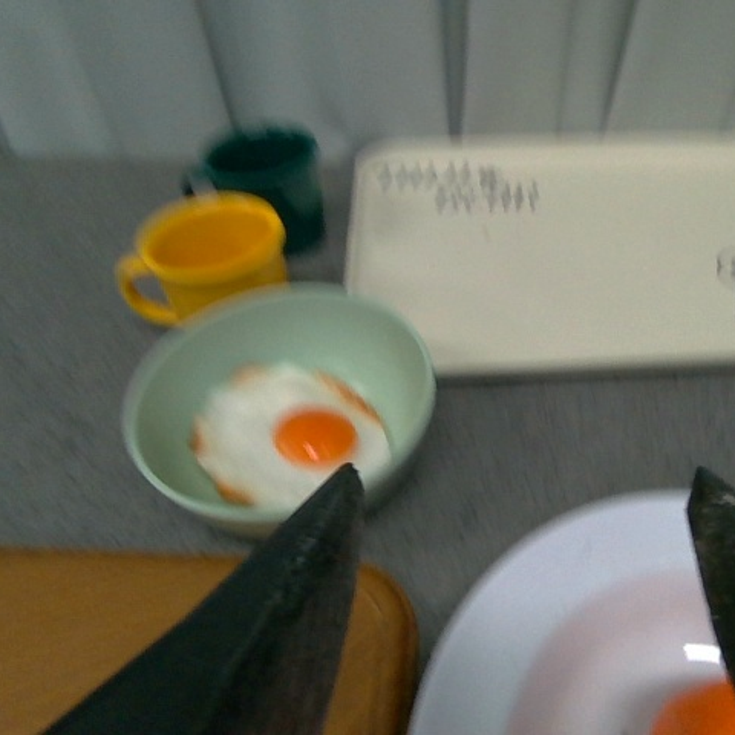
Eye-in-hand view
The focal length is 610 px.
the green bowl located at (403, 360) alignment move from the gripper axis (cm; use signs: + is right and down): -3.9, 7.8
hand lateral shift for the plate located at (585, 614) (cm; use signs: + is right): 3.9
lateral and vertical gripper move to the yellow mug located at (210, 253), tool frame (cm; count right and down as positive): -16.1, 5.2
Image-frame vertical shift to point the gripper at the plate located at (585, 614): down
